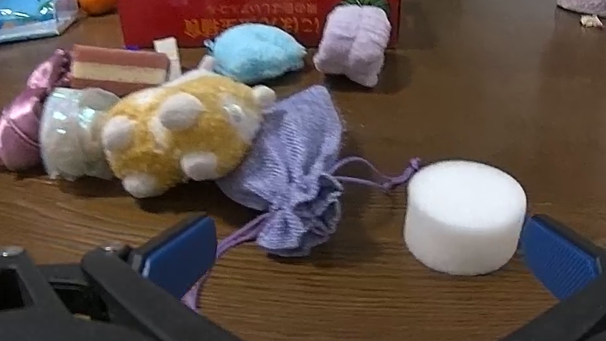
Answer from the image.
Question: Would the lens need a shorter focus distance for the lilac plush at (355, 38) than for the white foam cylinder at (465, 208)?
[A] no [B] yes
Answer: [A] no

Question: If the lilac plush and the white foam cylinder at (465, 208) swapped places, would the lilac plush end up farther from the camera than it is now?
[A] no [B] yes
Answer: [A] no

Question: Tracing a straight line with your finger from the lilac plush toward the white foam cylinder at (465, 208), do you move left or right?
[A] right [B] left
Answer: [A] right

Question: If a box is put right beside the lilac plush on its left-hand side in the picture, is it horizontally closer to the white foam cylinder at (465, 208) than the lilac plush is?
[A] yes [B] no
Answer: [B] no

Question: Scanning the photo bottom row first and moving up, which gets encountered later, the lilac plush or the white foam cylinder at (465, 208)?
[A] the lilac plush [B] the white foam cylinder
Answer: [A] the lilac plush

